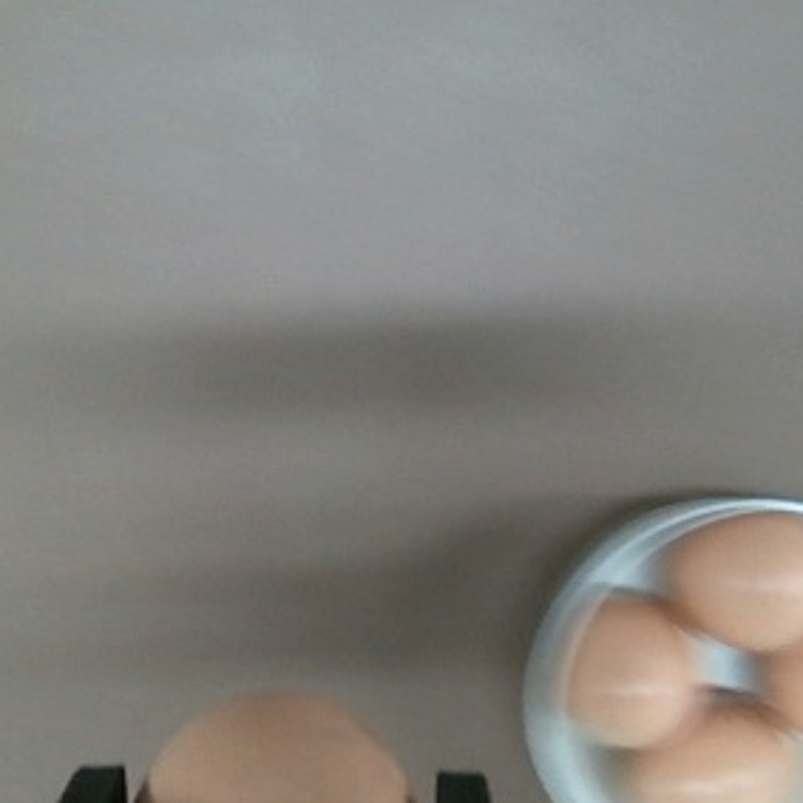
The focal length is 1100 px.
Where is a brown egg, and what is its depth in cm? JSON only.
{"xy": [753, 577], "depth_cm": 30.0}
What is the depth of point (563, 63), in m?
0.32
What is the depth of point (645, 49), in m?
0.32
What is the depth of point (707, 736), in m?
0.32
